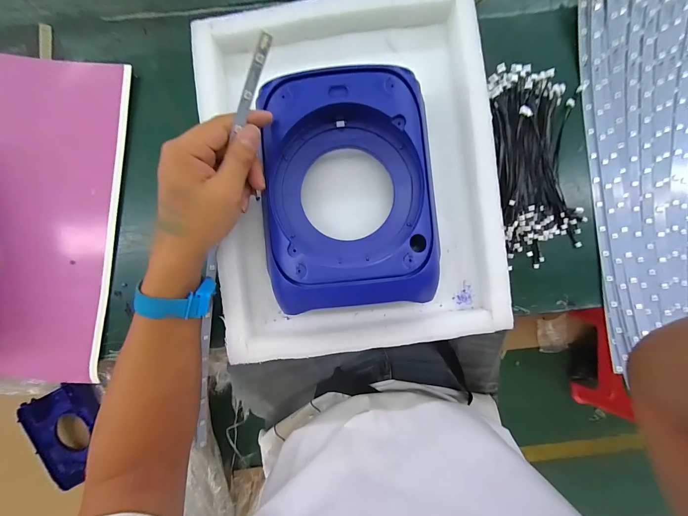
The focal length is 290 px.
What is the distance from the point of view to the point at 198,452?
0.77 metres

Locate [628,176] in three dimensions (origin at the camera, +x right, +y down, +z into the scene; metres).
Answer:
(0.318, -0.091, 0.327)

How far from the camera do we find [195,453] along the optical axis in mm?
761

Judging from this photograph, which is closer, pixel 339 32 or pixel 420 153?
pixel 420 153

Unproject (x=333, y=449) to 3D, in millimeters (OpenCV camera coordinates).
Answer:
(-12, 213, 327)

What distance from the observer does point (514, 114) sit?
0.32 meters

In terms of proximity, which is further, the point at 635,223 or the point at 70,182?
the point at 70,182

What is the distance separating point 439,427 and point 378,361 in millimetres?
146

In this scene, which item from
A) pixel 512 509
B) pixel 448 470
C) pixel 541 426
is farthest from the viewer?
pixel 541 426

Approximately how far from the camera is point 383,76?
26.7cm

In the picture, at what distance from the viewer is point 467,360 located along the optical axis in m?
0.46

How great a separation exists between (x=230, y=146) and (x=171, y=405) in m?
0.24

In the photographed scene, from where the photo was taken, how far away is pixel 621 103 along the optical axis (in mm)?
331

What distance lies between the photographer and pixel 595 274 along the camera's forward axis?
13.15 inches

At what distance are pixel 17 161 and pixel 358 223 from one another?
430mm

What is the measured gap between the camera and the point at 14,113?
0.35 metres

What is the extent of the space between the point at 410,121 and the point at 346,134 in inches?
2.52

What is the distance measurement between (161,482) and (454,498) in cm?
26.6

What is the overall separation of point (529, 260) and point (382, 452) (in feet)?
0.88

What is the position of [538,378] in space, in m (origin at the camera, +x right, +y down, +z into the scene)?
(0.674, 0.419, 1.014)

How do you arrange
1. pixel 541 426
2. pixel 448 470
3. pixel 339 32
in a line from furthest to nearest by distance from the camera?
pixel 541 426
pixel 339 32
pixel 448 470

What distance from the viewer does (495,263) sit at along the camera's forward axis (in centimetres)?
29.3

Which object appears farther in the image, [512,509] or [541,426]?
[541,426]
